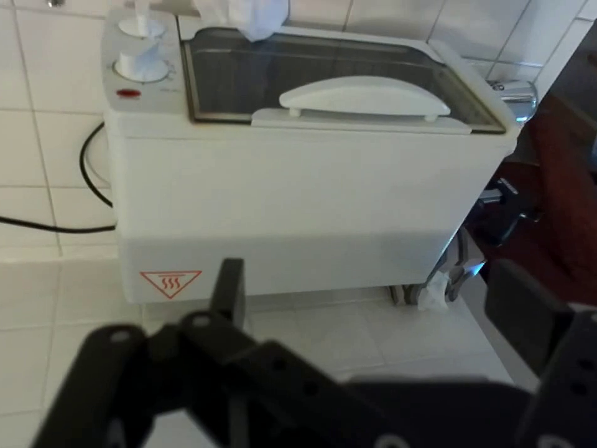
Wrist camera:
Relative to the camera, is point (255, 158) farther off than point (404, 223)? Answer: no
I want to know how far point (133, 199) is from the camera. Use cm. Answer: 36.0
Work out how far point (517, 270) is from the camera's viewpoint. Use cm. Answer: 14.7
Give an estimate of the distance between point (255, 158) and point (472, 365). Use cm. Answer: 53.4
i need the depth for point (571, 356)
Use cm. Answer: 9.6
